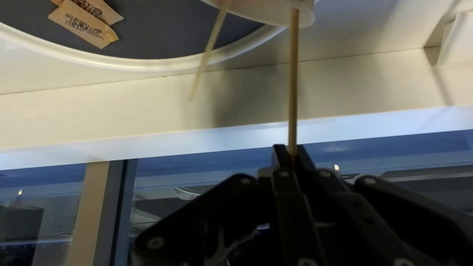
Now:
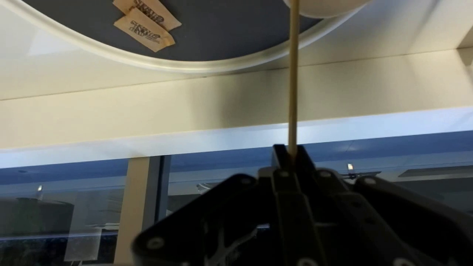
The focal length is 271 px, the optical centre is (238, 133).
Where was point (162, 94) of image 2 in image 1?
[118, 94]
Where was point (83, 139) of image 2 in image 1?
[30, 143]
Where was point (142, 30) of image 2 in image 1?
[81, 24]
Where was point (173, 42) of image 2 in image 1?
[116, 37]
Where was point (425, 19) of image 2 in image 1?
[389, 16]
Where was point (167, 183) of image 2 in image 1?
[131, 188]
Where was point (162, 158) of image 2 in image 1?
[125, 162]
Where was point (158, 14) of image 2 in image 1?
[95, 6]
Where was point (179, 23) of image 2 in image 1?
[121, 17]
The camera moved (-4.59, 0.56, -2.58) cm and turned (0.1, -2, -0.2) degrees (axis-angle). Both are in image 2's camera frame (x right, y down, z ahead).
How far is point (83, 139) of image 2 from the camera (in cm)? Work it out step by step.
Match in image 1: (30, 143)
Lens distortion: small
Without the rotation = (30, 143) rotated by (-0.1, 2, 0.2) degrees = (45, 143)
Parallax in x = 45 - 83 = -38 px
Pixels from centre = 45 - 238 = -193 px
Depth = (focal length * move right - pixels from centre * move ahead) / parallax = (271 * (-4.59) - (-193) * (-2.58)) / (-38) = (-1243.89 - 497.94) / (-38) = -1741.83 / (-38) = 45.8 cm
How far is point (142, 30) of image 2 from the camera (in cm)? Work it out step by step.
Match in image 1: (81, 24)
Lens distortion: small
Without the rotation = (81, 24) rotated by (-0.1, 2, 0.2) degrees = (94, 26)
Parallax in x = 94 - 142 = -48 px
Pixels from centre = 94 - 238 = -144 px
Depth = (focal length * move right - pixels from centre * move ahead) / parallax = (271 * (-4.59) - (-144) * (-2.58)) / (-48) = (-1243.89 - 371.52) / (-48) = -1615.41 / (-48) = 33.7 cm
